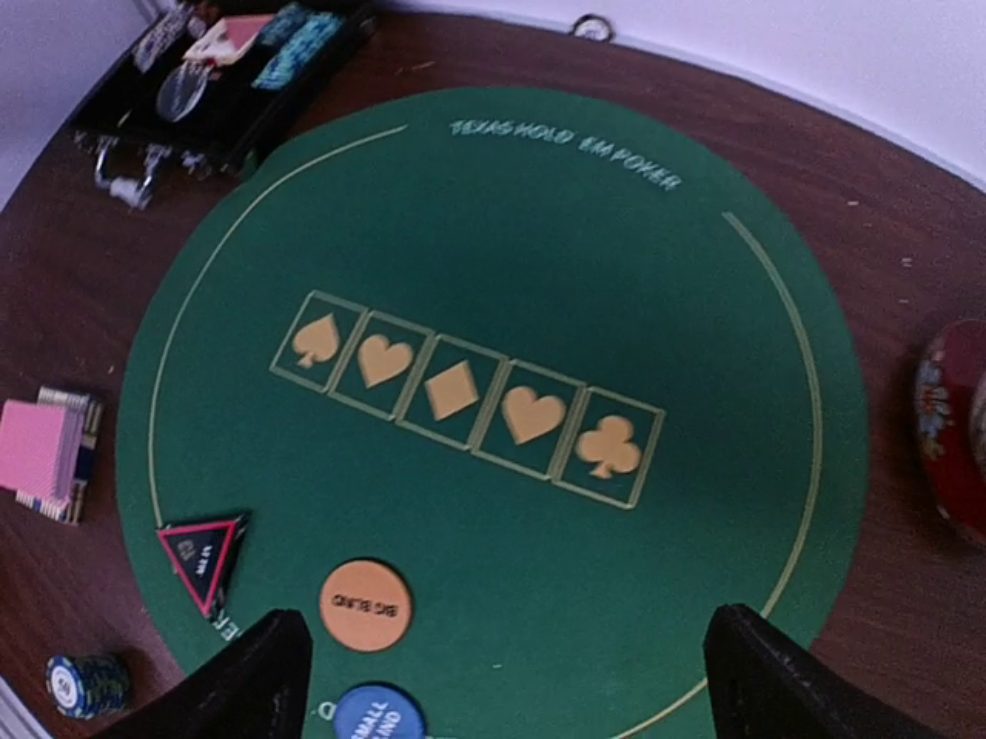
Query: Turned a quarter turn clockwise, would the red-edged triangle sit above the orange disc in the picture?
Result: Yes.
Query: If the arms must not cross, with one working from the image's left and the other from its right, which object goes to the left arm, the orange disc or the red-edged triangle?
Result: The red-edged triangle.
